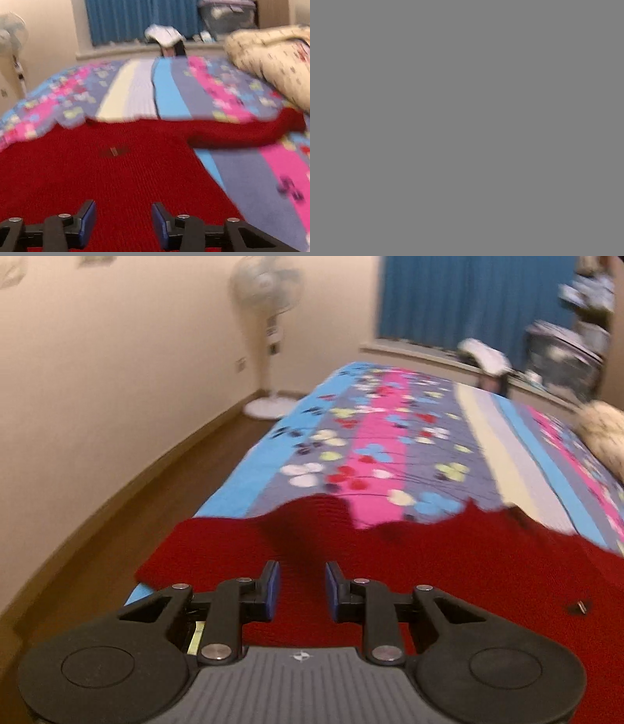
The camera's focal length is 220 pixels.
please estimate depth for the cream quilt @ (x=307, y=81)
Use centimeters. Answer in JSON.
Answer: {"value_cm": 68.6}
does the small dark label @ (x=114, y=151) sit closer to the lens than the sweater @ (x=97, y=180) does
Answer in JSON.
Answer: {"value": false}
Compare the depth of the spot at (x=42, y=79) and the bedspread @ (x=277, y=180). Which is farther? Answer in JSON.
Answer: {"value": "spot at (x=42, y=79)"}
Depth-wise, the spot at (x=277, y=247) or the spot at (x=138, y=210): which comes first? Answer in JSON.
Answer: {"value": "spot at (x=277, y=247)"}
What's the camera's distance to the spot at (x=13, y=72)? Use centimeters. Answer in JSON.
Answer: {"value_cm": 189.5}
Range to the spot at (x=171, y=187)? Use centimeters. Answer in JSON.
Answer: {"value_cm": 35.9}
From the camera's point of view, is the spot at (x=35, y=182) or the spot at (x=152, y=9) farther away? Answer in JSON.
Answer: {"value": "spot at (x=152, y=9)"}
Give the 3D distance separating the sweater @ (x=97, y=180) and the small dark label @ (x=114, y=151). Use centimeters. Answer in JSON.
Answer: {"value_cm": 10.2}
